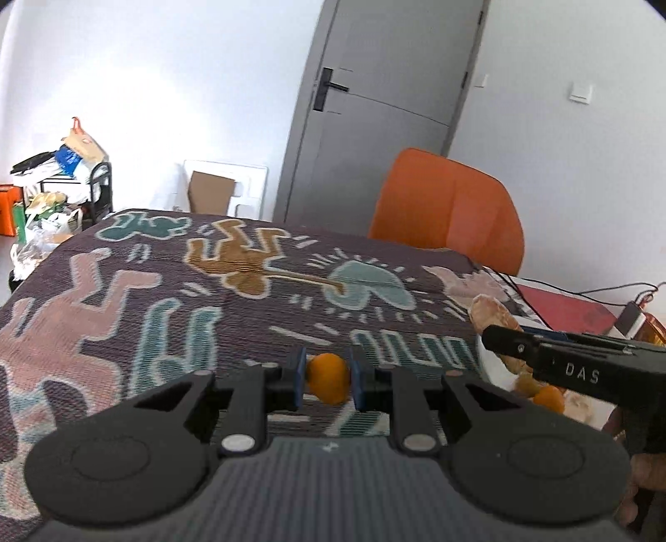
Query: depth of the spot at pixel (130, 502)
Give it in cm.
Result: It's roughly 3.5 centimeters from the lens.
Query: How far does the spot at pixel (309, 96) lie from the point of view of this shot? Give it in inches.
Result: Close to 53.5 inches.
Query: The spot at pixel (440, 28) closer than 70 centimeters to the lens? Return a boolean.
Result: False
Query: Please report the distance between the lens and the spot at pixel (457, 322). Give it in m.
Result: Depth: 0.353 meters.
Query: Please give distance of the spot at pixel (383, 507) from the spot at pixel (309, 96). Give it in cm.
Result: approx 162.8 centimeters
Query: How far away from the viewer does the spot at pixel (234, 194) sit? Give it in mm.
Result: It's 1556 millimeters away.
